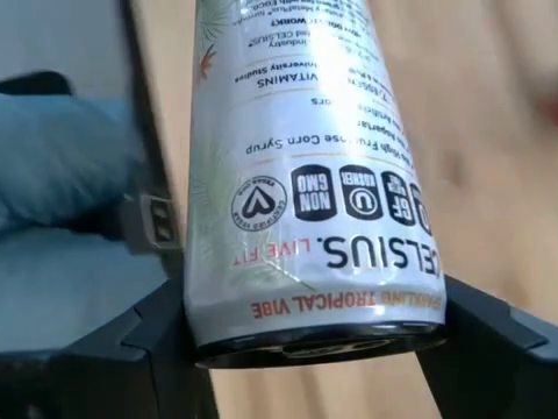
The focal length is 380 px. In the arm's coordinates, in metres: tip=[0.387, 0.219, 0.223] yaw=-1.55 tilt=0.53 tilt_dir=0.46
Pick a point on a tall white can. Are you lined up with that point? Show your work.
Tall white can: at (315, 290)
Going straight down, the gripper lands at: (316, 275)
Gap right in the picture ≈ 0.007 m
Gap up in the picture ≈ 0.000 m
Picture right, in the arm's axes = (cos(yaw), sin(yaw)) = (cos(-1.55), sin(-1.55)) = (0.021, -1.000)
Picture up, in the arm's axes = (-sin(yaw), cos(yaw)) = (1.000, 0.021)
Move = gap right × picture right + gap up × picture up = 0.007 × (0.021, -1.000) + 0.000 × (1.000, 0.021) = (0.000, -0.007) m
Goal = tip + move = (0.387, 0.219) + (0.000, -0.007) = (0.387, 0.212) m
Length of the move = √(0.000² + (-0.007)²) = 0.007 m
Lined up (within 0.02 m)? 0.007 < 0.02, so yes
